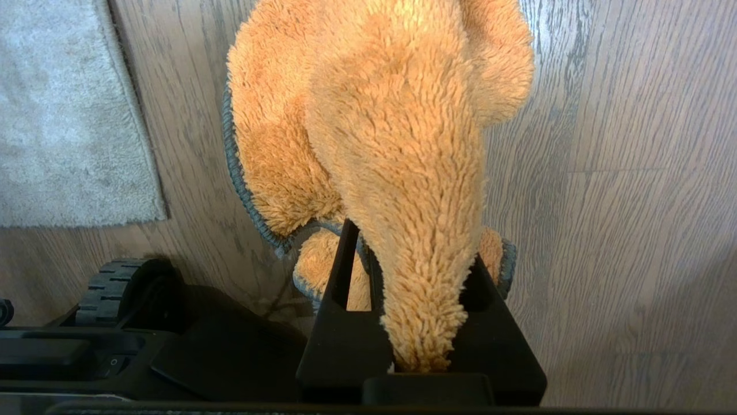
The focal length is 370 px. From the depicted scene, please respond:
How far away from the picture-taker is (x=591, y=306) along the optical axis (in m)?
0.553

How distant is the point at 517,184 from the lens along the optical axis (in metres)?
0.470

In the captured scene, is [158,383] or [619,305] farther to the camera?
[619,305]

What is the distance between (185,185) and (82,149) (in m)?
0.123

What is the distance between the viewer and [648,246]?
0.507 meters

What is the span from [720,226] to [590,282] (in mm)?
184

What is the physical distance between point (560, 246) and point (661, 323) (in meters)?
0.237

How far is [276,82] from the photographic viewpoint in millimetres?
113

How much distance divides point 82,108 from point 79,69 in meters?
0.045

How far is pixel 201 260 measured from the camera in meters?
0.533

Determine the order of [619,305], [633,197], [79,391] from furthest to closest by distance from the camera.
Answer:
[619,305]
[633,197]
[79,391]

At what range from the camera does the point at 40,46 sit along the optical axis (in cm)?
41.0

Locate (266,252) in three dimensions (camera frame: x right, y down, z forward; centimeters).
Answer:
(-14.1, 6.6, 52.4)

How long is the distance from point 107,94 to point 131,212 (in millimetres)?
153

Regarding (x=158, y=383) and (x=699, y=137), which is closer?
(x=158, y=383)

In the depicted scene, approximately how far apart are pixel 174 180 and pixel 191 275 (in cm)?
15.1

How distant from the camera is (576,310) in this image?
55.6 cm

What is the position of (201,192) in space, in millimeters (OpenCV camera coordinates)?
(-218, -20, 489)

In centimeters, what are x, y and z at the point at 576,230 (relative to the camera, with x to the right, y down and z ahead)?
(29.4, 3.2, 49.8)

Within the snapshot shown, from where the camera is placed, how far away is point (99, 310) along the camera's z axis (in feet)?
1.386

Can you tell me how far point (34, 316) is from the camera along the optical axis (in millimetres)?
591

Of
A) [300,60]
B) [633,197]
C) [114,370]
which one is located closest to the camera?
[300,60]
